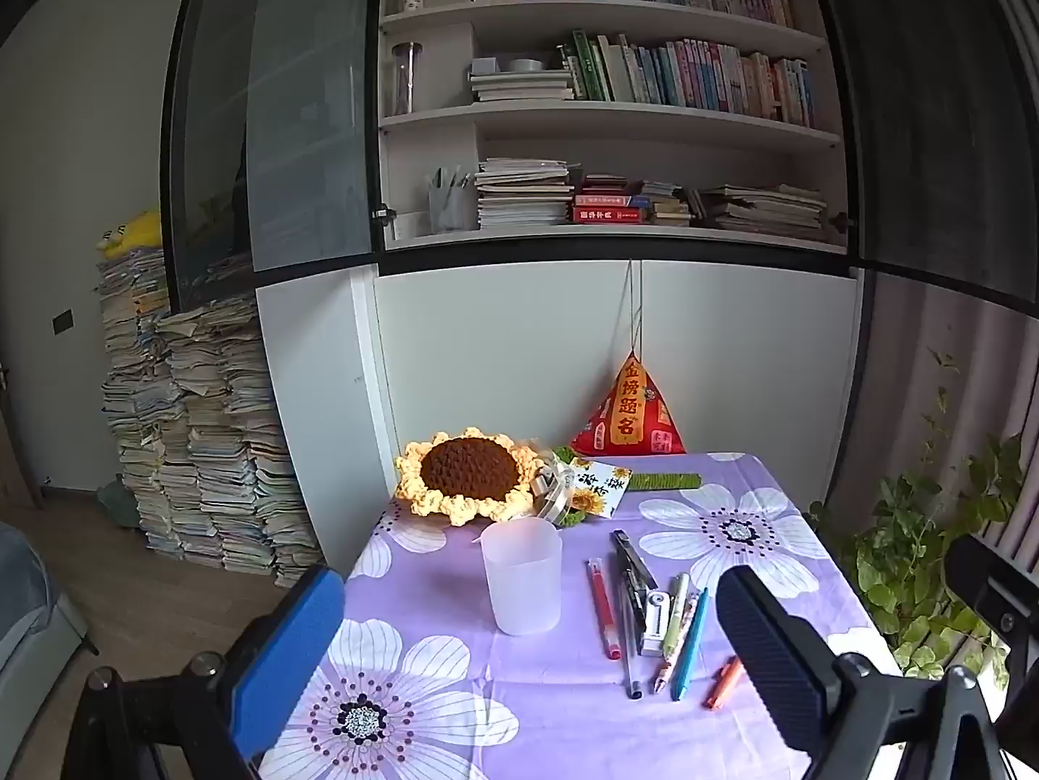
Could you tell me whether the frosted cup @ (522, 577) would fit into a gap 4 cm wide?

no

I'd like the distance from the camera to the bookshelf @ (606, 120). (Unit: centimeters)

around 76.3 cm

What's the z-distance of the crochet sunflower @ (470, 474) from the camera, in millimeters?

around 565 mm

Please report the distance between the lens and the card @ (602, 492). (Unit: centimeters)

around 58.6 cm

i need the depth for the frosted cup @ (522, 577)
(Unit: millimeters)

around 368 mm

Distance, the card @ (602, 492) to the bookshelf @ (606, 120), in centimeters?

around 77.5 cm

